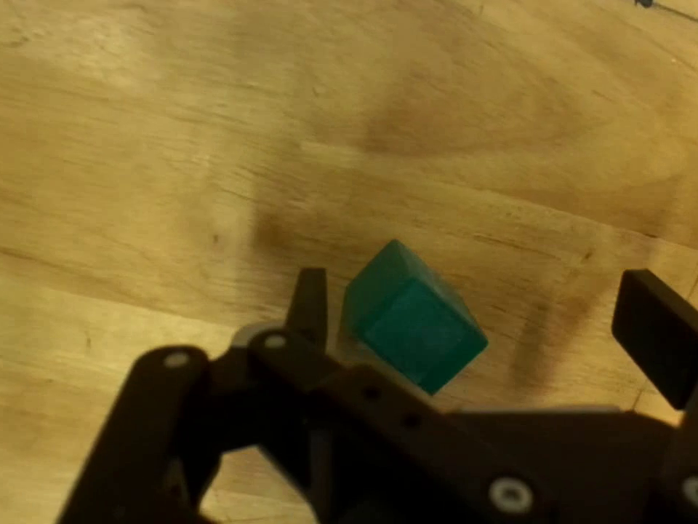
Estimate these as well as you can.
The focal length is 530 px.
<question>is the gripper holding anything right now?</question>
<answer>no, its jaws are open</answer>
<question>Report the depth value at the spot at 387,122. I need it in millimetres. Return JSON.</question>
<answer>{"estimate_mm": 188}</answer>
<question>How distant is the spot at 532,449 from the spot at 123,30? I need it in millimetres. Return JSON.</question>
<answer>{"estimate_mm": 174}</answer>
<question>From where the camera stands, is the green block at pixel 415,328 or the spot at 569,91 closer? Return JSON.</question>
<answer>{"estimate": "green block at pixel 415,328"}</answer>
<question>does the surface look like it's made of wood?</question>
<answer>yes, it does</answer>
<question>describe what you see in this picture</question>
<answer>an open black gripper is positioned over a wooden surface with a green block sitting between its jaws.</answer>
